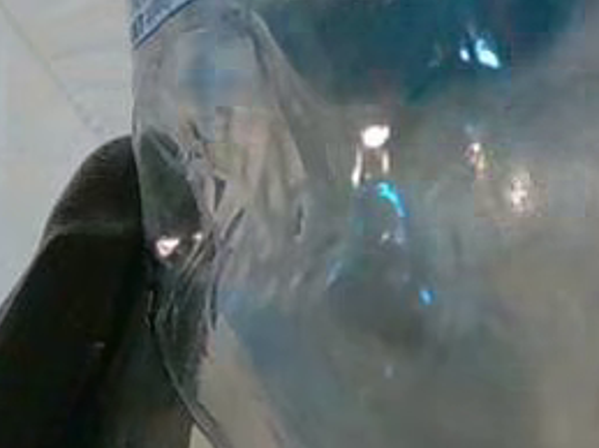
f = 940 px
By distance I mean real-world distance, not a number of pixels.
**Question:** Please determine how far apart the point at (x=112, y=155) and the point at (x=206, y=5) are.
**Answer:** approx. 0.7 inches

**Question:** How far is the point at (x=42, y=63) from me, looking through this camera?
**Answer:** approx. 6.9 inches

**Question:** Relative to the point at (x=142, y=296), how far back does the point at (x=82, y=5) sit?
**Answer:** approx. 3.7 inches

**Question:** Looking at this photo, what's the depth of the point at (x=47, y=329)?
**Answer:** approx. 2.8 inches

**Question:** If you measured straight from the point at (x=42, y=63) to the point at (x=47, y=329) with a ruler, what would you get?
**Answer:** approx. 4.5 inches

**Question:** The point at (x=237, y=299) is how far from the camera?
**Answer:** approx. 2.9 inches

**Question:** I want to know how far the point at (x=112, y=155) is from the camera.
**Answer:** approx. 3.5 inches

